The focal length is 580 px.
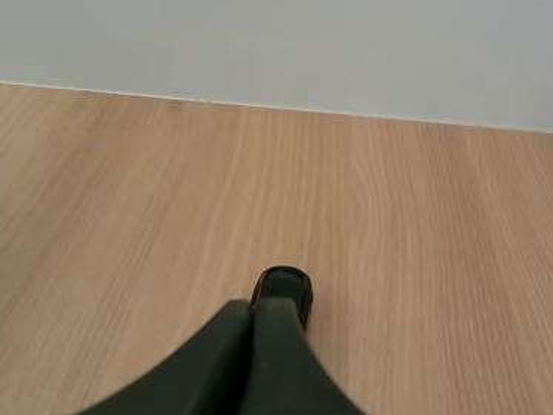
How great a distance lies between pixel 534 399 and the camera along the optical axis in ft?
0.81

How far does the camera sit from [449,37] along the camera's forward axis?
37.9 centimetres

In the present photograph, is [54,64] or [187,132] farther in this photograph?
[54,64]

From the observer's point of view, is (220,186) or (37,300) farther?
(220,186)

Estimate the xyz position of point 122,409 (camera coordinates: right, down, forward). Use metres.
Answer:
(-0.018, 0.024, 0.071)

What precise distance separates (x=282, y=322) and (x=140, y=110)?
0.34 meters

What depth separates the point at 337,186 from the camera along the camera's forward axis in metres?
0.36

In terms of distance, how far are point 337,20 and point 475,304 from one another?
8.20 inches

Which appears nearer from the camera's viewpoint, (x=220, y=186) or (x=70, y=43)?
(x=220, y=186)

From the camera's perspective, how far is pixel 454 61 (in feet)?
1.28

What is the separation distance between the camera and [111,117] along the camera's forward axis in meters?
0.41

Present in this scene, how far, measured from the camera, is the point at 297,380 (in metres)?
0.08

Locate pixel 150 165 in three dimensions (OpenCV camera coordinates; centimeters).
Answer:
(-8.0, -2.7, 37.2)

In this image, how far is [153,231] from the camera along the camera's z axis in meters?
0.33

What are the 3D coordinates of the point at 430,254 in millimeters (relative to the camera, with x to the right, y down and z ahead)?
(85, 26, 315)

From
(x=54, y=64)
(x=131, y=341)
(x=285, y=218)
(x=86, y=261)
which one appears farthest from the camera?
(x=54, y=64)

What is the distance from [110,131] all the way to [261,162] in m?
0.11

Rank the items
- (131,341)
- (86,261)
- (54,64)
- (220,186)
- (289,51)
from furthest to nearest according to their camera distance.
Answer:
(54,64) → (289,51) → (220,186) → (86,261) → (131,341)

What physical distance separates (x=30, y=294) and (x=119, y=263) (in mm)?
43

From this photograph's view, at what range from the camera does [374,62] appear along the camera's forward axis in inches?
15.68

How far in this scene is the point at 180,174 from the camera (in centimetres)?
36.6

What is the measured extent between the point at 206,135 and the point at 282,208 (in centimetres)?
9.2

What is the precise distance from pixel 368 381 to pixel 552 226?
16.3 centimetres
